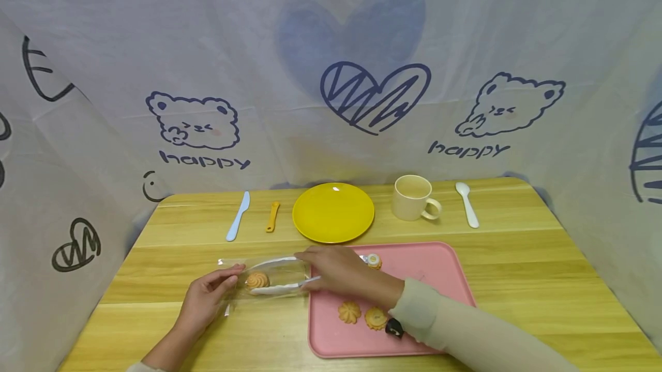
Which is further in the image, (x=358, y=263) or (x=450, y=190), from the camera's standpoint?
(x=450, y=190)

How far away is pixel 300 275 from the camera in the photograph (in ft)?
1.797

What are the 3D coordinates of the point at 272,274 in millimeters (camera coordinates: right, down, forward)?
(-127, 205, 545)

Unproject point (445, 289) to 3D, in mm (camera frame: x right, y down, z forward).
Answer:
(218, 220, 501)

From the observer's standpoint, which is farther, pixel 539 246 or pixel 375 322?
pixel 539 246

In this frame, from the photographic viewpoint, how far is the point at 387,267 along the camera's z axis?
0.542m

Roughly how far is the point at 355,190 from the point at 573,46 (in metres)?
0.470

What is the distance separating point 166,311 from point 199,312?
0.368ft

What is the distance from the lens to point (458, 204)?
0.653 meters

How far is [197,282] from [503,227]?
66.2 centimetres

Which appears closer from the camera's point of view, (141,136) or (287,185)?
(141,136)

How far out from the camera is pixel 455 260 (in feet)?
1.741

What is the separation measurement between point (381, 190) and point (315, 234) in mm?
223

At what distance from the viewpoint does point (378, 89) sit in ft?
1.471

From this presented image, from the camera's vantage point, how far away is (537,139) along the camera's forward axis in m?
0.564

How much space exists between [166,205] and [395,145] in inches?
24.90

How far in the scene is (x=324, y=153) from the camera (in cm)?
60.9

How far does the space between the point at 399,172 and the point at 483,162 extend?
21.1 cm

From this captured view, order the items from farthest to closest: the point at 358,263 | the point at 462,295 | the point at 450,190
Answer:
the point at 450,190 → the point at 462,295 → the point at 358,263

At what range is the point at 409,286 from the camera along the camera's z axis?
0.400m

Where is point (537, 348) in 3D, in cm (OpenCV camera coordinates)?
(26.6, 23.4, 33.8)

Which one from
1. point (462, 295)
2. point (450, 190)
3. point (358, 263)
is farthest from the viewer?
point (450, 190)

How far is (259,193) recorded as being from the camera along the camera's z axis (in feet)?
2.444
